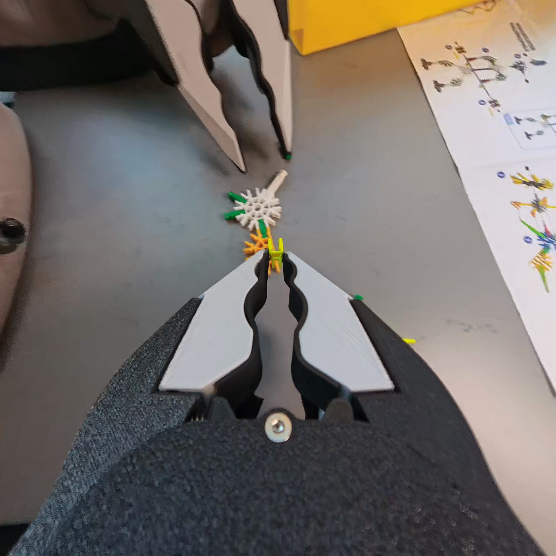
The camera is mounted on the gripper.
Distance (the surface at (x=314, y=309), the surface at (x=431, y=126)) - 242 mm
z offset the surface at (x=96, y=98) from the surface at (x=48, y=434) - 77 mm
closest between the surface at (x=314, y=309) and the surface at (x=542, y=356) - the surface at (x=314, y=309)
